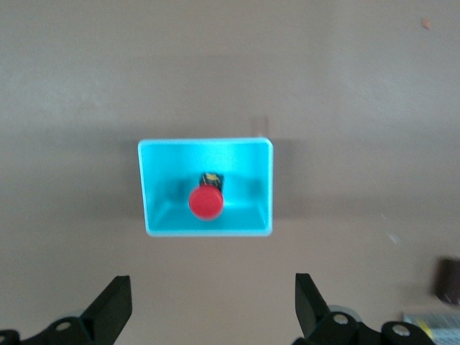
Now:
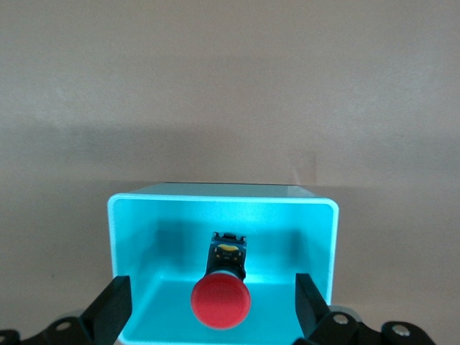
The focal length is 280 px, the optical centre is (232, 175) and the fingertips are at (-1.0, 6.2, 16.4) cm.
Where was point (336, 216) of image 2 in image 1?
[271, 152]
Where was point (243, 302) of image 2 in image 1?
[218, 201]
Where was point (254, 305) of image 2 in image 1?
[229, 214]
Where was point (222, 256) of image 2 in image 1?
[207, 181]
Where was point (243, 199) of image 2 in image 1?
[215, 140]
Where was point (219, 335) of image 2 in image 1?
[207, 225]
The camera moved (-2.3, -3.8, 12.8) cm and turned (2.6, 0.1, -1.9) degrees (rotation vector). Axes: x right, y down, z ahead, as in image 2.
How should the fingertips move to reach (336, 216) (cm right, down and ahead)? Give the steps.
Match in image 1: (271, 152)
Lens distortion: small
Without the rotation = (271, 152) rotated by (-2.6, -0.1, 1.9) degrees = (271, 166)
Disparity in x = 271 - 336 = -65 px
Pixels from centre = 271 - 232 = 39 px
Depth = (focal length × move right - pixels from centre × move ahead) / disparity = (280 × (-2.3) - 39 × 12.8) / (-65) = (-644 - 499.2) / (-65) = -1143.2 / (-65) = 17.6 cm
Right of the camera = (x - centre x) × depth / focal length = (336 - 232) × 17.6 / 280 = 6.5 cm
Down from the camera = (y - centre y) × depth / focal length = (216 - 175) × 17.6 / 280 = 2.6 cm
Offset = (right, down, depth) - fingertips = (6.5, 2.6, 17.6) - (-1.0, 6.2, 16.4) = (7.5, -3.6, 1.2) cm
Between the fingers? no
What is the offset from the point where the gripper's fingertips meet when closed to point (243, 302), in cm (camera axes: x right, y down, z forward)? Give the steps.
Match in image 1: (218, 201)
Lens distortion: small
Without the rotation = (218, 201) rotated by (-2.6, -0.1, 1.9) degrees = (216, 213)
Disparity in y = 213 - 302 = -89 px
Pixels from centre = 213 - 175 = 38 px
Depth = (focal length × move down - pixels from centre × move ahead) / disparity = (280 × (-3.8) - 38 × 12.8) / (-89) = (-1064 - 486.4) / (-89) = -1550.4 / (-89) = 17.4 cm
Right of the camera = (x - centre x) × depth / focal length = (243 - 232) × 17.4 / 280 = 0.7 cm
Down from the camera = (y - centre y) × depth / focal length = (302 - 175) × 17.4 / 280 = 7.9 cm
Offset = (right, down, depth) - fingertips = (0.7, 7.9, 17.4) - (-1.0, 6.2, 16.4) = (1.7, 1.7, 1.0) cm
Between the fingers? no
